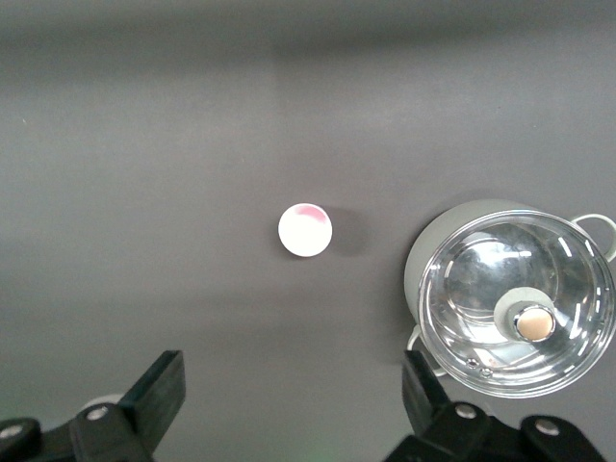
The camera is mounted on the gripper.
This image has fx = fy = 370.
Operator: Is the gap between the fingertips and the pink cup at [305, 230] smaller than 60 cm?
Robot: yep
